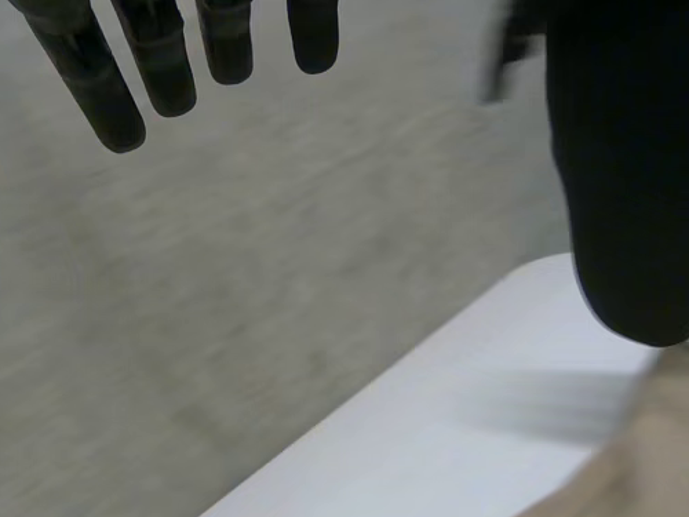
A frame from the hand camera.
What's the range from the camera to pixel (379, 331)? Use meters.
It's about 0.818 m away.
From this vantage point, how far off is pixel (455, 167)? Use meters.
Pixel (455, 167) sits about 0.942 m away.
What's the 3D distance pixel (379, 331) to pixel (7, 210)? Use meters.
~0.515 m
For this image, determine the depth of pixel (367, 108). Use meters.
Estimated at 0.866 m.
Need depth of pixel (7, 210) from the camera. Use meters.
It's roughly 0.600 m from the lens.
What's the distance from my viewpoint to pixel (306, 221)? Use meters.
I'd estimate 0.785 m.
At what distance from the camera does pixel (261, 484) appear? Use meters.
About 0.658 m.
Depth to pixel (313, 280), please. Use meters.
Looks like 0.776 m.
